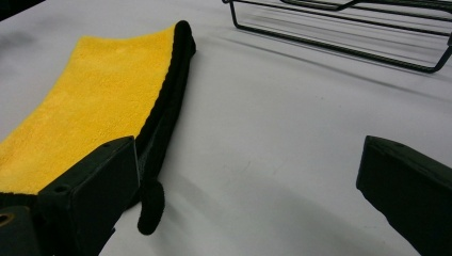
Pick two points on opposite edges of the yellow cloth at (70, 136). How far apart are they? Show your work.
Physical size ≈ 18.6 cm
Endpoints: (28, 193), (148, 35)
Size in pixels = √((148 − 28)² + (193 − 35)²) = 198 px
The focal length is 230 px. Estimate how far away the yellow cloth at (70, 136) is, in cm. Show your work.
Depth = focal length × physical size / size in pixels = 230 × 18.6 / 198 = 21.6 cm
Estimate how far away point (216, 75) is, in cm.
22.7
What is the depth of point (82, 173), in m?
0.064
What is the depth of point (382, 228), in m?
0.121
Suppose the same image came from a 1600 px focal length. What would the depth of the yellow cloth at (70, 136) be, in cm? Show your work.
Depth = focal length × physical size / size in pixels = 1600 × 18.6 / 198 = 150.3 cm
